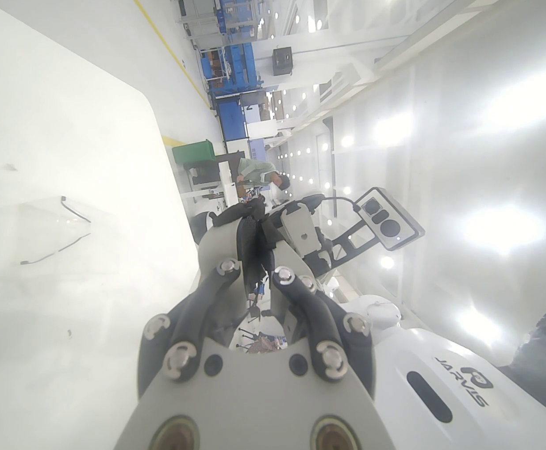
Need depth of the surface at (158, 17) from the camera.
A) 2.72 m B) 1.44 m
A) 2.72 m
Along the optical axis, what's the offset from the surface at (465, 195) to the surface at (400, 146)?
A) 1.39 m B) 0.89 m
B) 0.89 m
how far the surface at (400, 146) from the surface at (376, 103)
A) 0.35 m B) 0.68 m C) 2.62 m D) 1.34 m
D) 1.34 m
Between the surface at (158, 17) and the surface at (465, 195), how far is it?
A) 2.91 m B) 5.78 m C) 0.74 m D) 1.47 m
B) 5.78 m
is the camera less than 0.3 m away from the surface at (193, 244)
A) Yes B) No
B) No
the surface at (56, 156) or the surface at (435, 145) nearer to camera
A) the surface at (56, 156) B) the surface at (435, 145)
A) the surface at (56, 156)
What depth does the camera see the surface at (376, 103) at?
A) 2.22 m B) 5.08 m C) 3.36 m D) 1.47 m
B) 5.08 m
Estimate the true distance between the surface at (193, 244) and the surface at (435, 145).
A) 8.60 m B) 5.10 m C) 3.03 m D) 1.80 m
B) 5.10 m
